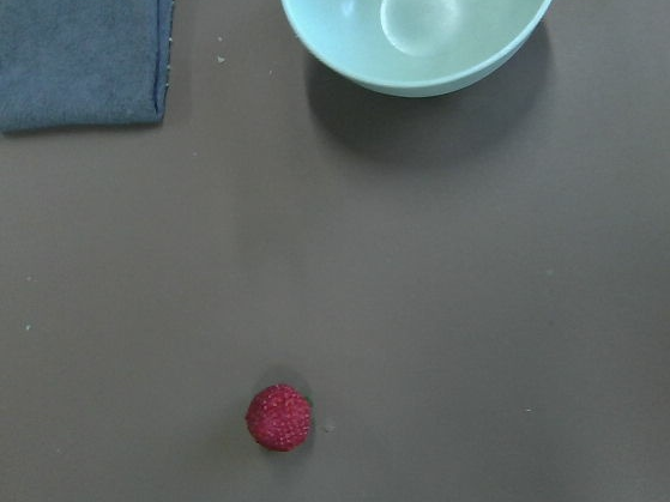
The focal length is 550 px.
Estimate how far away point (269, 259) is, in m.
0.306
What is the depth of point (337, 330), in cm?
29.2
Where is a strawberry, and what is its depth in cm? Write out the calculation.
Location: (278, 417)
Edge pixels: (256, 395), (303, 441)
Size in pixels = √((303 - 256)² + (441 - 395)²) = 66 px
Actual size ≈ 3.2 cm
Depth = focal length × actual size / size in pixels = 550 × 3.2 / 66 = 26.7 cm
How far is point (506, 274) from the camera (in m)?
0.281
